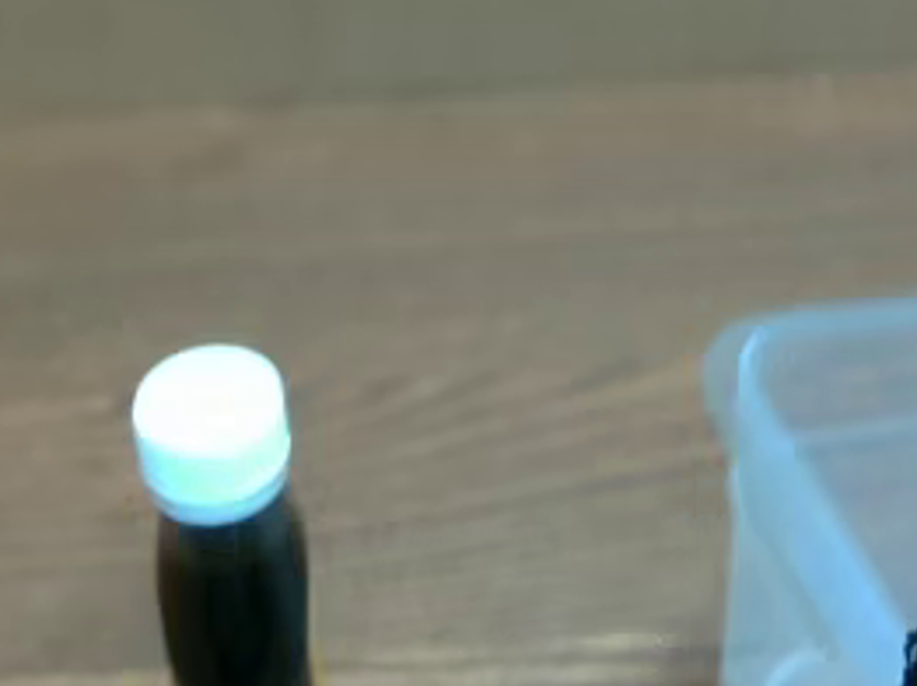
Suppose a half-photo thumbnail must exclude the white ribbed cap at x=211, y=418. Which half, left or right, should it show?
Right
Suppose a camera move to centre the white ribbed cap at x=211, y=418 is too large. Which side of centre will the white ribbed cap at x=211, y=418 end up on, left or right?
Right
